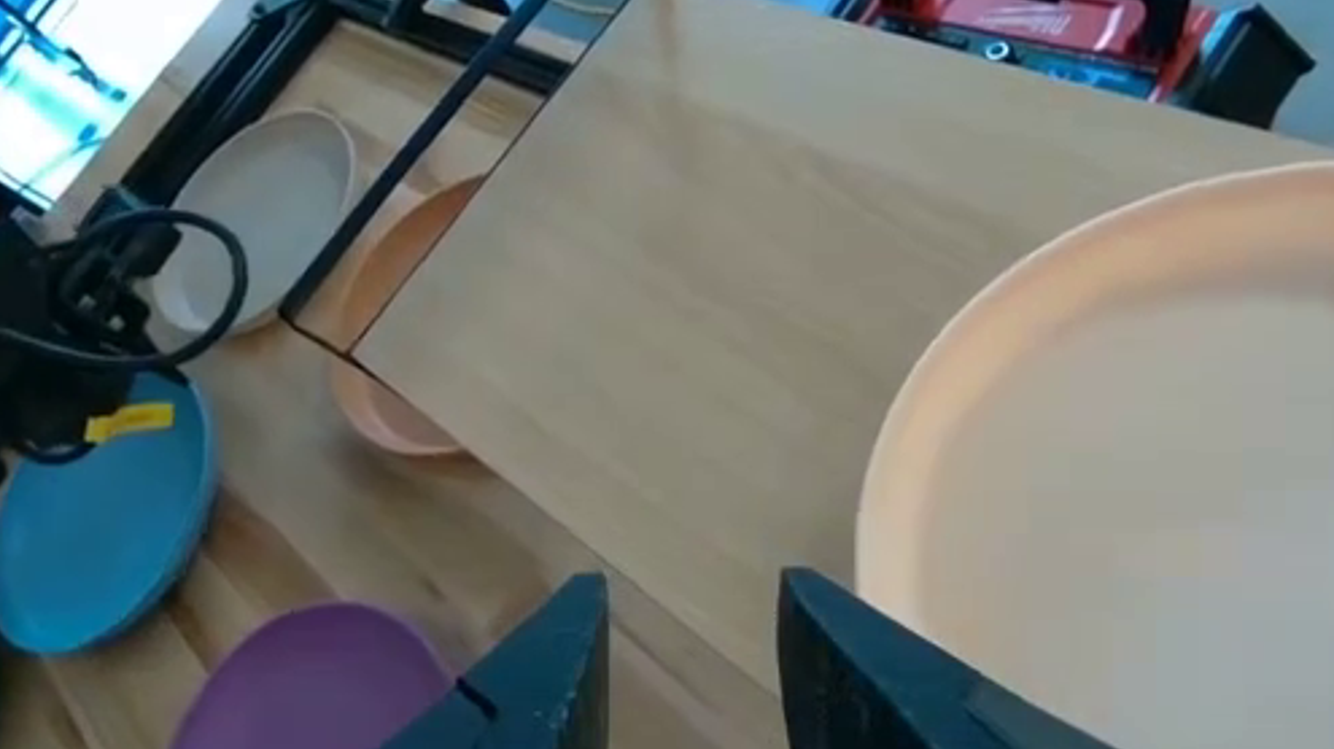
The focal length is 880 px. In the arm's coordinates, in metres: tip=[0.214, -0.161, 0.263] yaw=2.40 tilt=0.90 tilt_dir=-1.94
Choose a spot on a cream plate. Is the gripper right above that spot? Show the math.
Cream plate: pixel (1162, 499)
Where the gripper would land: (876, 744)
Gap right in the picture ≈ 0.074 m
Gap up in the picture ≈ 0.051 m
Picture right, in the arm's axes = (cos(yaw), sin(yaw)) = (cos(2.40), sin(2.40)) = (-0.737, 0.675)
Picture up, in the arm's axes = (-sin(yaw), cos(yaw)) = (-0.675, -0.737)
Move = gap right * picture right + gap up * picture up = 0.074 * (-0.737, 0.675) + 0.051 * (-0.675, -0.737) = (-0.089, 0.012) m
Goal = tip + move = (0.214, -0.161) + (-0.089, 0.012) = (0.125, -0.149) m
Distance to move = sqrt((-0.089)^2 + 0.012^2) = 0.090 m
Lined up (within 0.02 m)? 0.090 >= 0.02, so no
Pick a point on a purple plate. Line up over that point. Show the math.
Purple plate: pixel (335, 674)
Where the gripper would land: (876, 744)
Gap right in the picture ≈ -0.295 m
Gap up in the picture ≈ 0.070 m
Picture right, in the arm's axes = (cos(yaw), sin(yaw)) = (cos(2.40), sin(2.40)) = (-0.737, 0.675)
Picture up, in the arm's axes = (-sin(yaw), cos(yaw)) = (-0.675, -0.737)
Move = gap right * picture right + gap up * picture up = -0.295 * (-0.737, 0.675) + 0.070 * (-0.675, -0.737) = (0.170, -0.251) m
Goal = tip + move = (0.214, -0.161) + (0.170, -0.251) = (0.384, -0.412) m
Distance to move = sqrt(0.170^2 + (-0.251)^2) = 0.303 m
Lined up to begin with (within 0.02 m)? 0.303 >= 0.02, so no
